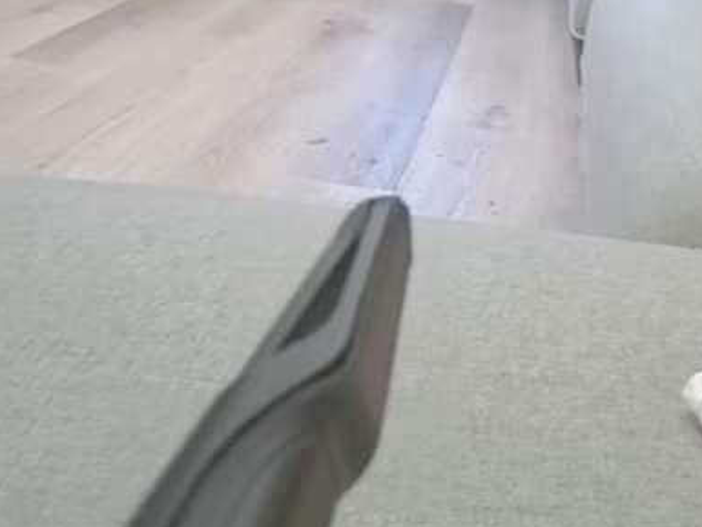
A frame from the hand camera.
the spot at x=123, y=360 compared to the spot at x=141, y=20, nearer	spot at x=123, y=360
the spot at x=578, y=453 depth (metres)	0.286
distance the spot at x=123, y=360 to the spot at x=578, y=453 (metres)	0.157
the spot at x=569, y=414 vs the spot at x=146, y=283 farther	spot at x=146, y=283
